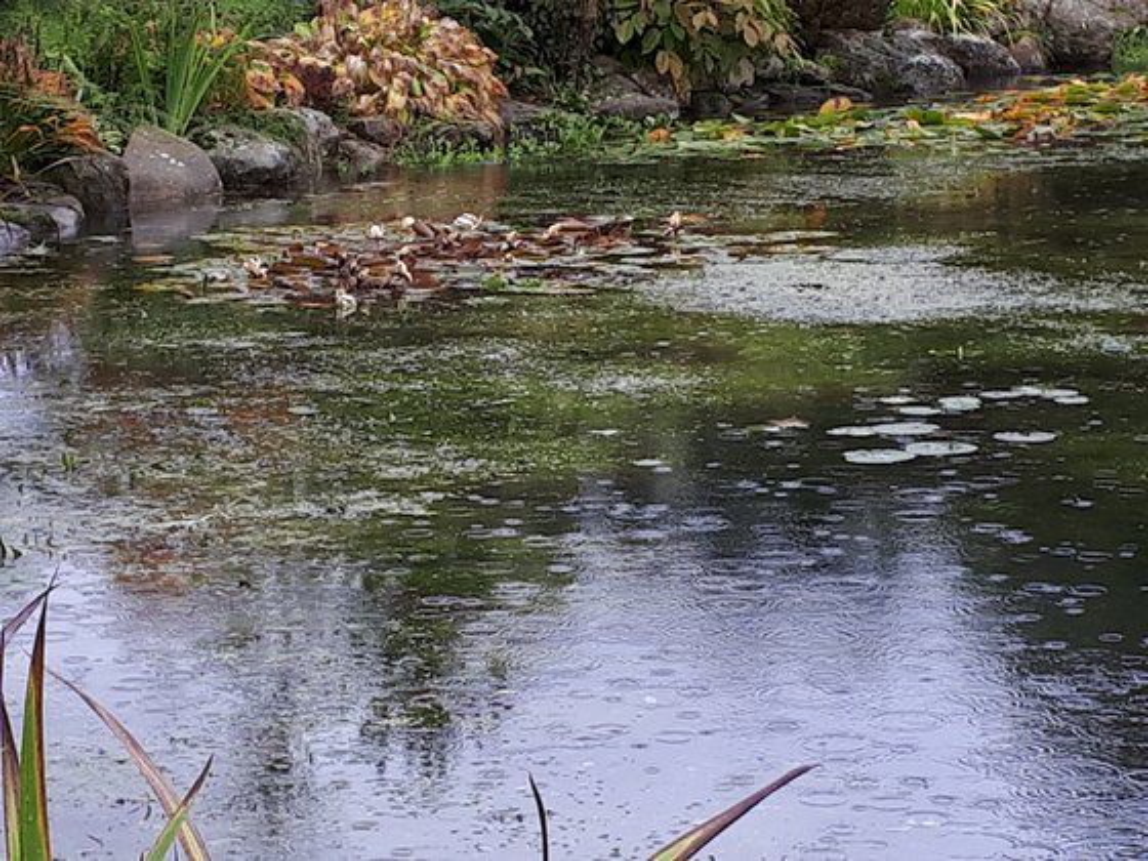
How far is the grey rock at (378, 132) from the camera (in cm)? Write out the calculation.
Edges: (350, 120), (401, 138)
True span ~ 34.8 cm
Span in the image = sqrt((401 - 350)**2 + (138 - 120)**2) = 54 px
Focal length ~ 2240 px
Distance = focal length * true span / span in the image = 2240 * 34.8 / 54 = 1443.6 cm
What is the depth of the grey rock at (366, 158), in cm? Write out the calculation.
Edges: (337, 155), (389, 155)
True span ~ 31.2 cm
Span in the image = 389 - 337 = 52 px
Distance = focal length * true span / span in the image = 2240 * 31.2 / 52 = 1344.0 cm
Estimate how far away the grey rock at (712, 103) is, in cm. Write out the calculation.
Edges: (686, 109), (733, 107)
True span ~ 36.8 cm
Span in the image = sqrt((733 - 686)**2 + (109 - 107)**2) = 47 px
Distance = focal length * true span / span in the image = 2240 * 36.8 / 47 = 1753.9 cm
